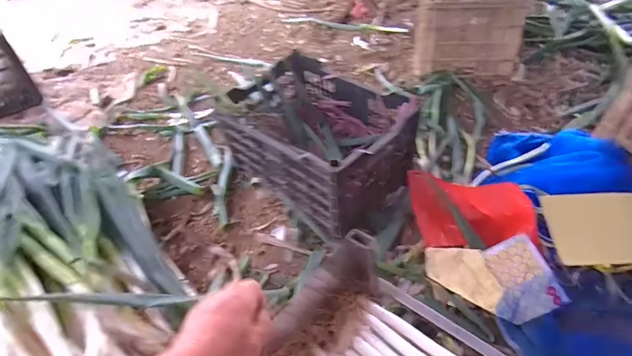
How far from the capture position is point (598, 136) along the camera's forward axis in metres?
1.037

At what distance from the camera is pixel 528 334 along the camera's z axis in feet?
2.545

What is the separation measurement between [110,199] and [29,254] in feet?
0.657

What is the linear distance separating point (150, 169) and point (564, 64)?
1449mm

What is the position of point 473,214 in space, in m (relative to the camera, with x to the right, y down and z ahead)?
(0.386, 0.090, 0.927)

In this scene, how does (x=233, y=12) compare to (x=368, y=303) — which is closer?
(x=368, y=303)

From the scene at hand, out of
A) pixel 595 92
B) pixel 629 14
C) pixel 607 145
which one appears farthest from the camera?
pixel 629 14

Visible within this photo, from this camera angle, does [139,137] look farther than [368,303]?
Yes

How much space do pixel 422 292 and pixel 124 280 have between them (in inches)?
25.18

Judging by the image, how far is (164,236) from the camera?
1.053 metres

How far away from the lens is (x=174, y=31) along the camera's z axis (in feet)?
6.530

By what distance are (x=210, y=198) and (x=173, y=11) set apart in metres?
1.551

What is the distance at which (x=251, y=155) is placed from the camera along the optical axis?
1.092 metres

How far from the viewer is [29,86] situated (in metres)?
1.501

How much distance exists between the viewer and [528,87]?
51.56 inches

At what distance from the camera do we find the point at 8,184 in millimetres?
833

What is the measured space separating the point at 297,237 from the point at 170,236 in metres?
0.363

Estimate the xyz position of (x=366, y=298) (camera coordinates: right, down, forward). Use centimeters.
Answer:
(8.7, 20.8, 65.5)

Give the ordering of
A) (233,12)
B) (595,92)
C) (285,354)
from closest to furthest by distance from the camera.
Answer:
(285,354)
(595,92)
(233,12)

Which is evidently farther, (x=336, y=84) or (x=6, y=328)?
(x=336, y=84)

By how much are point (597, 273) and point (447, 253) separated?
31.9 cm

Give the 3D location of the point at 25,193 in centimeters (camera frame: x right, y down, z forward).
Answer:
(-65.5, 3.5, 85.5)

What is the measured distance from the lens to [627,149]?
97.1cm
